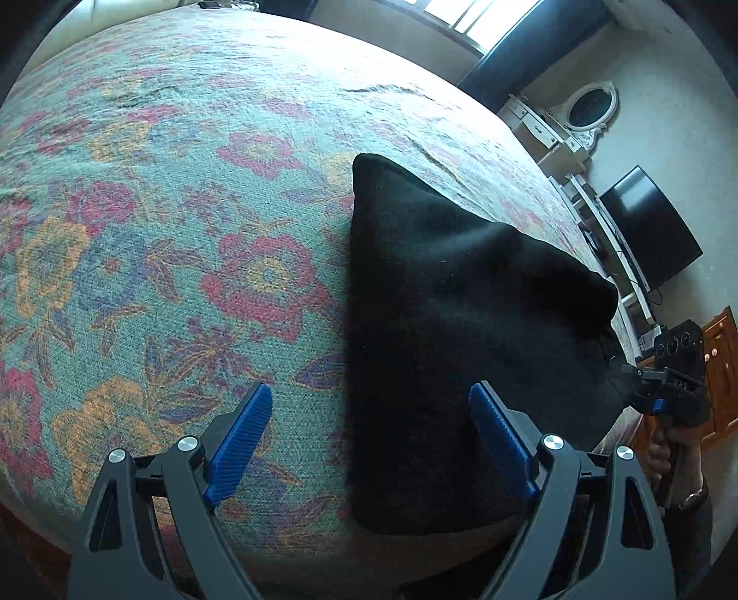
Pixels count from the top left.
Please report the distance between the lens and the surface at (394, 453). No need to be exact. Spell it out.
Twelve centimetres
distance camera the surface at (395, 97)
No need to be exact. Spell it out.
Forty-seven centimetres
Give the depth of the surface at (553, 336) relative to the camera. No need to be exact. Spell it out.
Nineteen centimetres
